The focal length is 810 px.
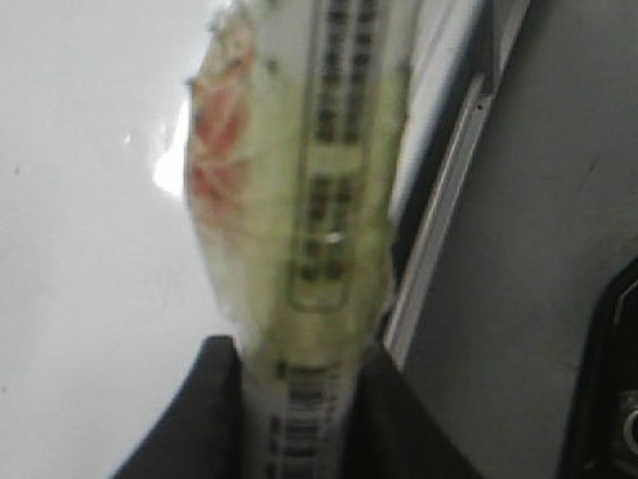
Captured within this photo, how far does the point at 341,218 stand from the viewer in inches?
3.09

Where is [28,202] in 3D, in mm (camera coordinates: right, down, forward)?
(-63, -8, 174)

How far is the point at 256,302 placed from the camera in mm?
86

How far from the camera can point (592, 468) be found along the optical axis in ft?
2.77

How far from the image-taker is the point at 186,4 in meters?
0.19

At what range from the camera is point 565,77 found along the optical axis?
1069 mm

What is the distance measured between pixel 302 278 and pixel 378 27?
2.7 centimetres

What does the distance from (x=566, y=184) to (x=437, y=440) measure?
39.11 inches

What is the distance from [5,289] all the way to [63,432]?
1.30 inches

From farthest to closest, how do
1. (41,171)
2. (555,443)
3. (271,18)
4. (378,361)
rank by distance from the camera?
(555,443)
(41,171)
(378,361)
(271,18)

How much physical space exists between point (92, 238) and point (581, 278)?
0.90 meters

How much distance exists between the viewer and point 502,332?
99.8cm

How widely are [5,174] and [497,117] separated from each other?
0.96m

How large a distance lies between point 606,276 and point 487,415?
0.22 meters

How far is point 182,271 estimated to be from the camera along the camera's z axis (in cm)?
18.7

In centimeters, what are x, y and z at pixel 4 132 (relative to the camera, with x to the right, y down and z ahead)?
(-6.8, -2.3, 17.2)

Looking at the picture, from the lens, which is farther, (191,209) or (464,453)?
(464,453)

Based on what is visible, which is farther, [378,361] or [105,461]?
[105,461]

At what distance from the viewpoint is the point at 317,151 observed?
7.4 cm

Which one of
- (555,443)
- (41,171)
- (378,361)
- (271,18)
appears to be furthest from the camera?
(555,443)

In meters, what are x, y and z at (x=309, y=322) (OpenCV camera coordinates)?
(-0.001, 0.009, 0.086)

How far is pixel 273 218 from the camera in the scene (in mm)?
79

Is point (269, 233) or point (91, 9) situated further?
point (91, 9)
